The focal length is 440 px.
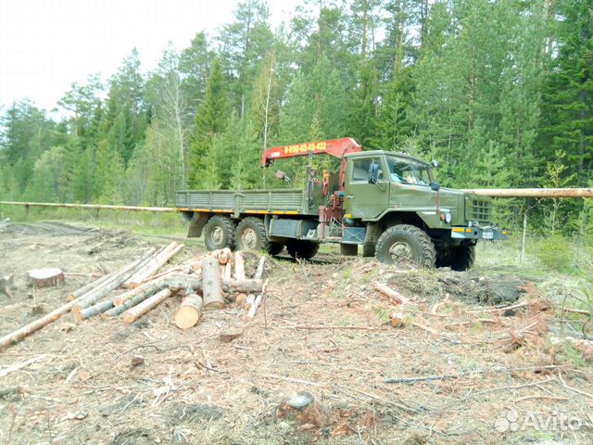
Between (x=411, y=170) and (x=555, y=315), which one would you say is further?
(x=411, y=170)

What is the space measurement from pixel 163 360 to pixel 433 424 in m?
2.73

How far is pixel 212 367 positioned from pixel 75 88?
200ft

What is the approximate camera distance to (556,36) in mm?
22594

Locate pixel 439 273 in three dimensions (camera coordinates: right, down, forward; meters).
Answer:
(2.35, 0.83, 7.28)

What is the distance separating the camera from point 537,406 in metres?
3.49

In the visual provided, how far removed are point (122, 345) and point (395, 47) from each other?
30.0 meters

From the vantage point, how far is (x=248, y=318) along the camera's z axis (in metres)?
5.80

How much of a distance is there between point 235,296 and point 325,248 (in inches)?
332

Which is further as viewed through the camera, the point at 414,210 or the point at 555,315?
the point at 414,210

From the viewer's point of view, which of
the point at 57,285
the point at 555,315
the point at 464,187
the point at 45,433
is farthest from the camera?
the point at 464,187

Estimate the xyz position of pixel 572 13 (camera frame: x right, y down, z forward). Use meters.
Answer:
(13.12, -9.94, 21.08)

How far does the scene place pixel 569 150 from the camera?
2059 cm

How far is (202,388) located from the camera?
12.8ft

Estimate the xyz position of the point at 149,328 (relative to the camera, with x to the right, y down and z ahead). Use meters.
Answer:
(-1.86, 1.34, 5.61)

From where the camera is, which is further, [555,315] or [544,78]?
[544,78]

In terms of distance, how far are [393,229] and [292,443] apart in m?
6.24

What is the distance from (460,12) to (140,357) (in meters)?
25.6

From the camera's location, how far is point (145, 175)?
103ft

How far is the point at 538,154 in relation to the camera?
68.9ft

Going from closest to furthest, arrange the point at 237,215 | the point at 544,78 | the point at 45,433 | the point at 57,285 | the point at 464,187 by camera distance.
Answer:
the point at 45,433 → the point at 57,285 → the point at 237,215 → the point at 464,187 → the point at 544,78

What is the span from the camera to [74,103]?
182 feet

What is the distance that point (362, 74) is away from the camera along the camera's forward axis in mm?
25547
